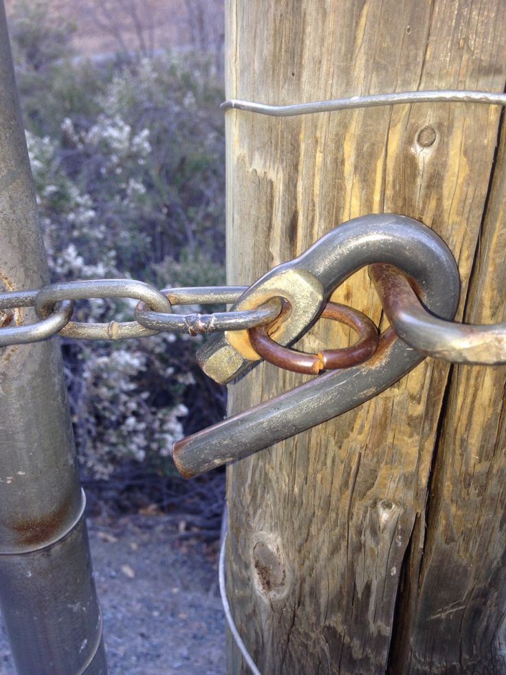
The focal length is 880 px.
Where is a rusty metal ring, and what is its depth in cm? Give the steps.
Location: (325, 354)
Edge pixels: (260, 354), (377, 335)
Span in pixels = √((377 - 260)² + (354 - 335)²) = 119 px
Physical span ≈ 4.2 cm
Depth = focal length × physical span / span in pixels = 880 × 4.2 / 119 = 31.1 cm
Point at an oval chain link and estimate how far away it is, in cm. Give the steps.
Location: (207, 319)
Edge pixels: (136, 314), (282, 307)
Span in pixels = √((282 - 136)² + (314 - 307)²) = 146 px
Physical span ≈ 5.2 cm
Depth = focal length × physical span / span in pixels = 880 × 5.2 / 146 = 31.3 cm
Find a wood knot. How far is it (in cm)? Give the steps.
Location: (268, 569)
Edge pixels: (260, 541), (276, 594)
Span in pixels = √((276 - 260)² + (594 - 541)²) = 55 px
Physical span ≈ 2.5 cm
Depth = focal length × physical span / span in pixels = 880 × 2.5 / 55 = 40.0 cm
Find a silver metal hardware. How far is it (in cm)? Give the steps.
Location: (348, 381)
Edge pixels: (190, 476), (431, 230)
Span in pixels = √((431 - 190)² + (476 - 230)²) = 344 px
Physical span ≈ 12.6 cm
Depth = focal length × physical span / span in pixels = 880 × 12.6 / 344 = 32.2 cm
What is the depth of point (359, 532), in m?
0.370
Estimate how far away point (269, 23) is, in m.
0.327
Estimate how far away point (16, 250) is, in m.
0.359
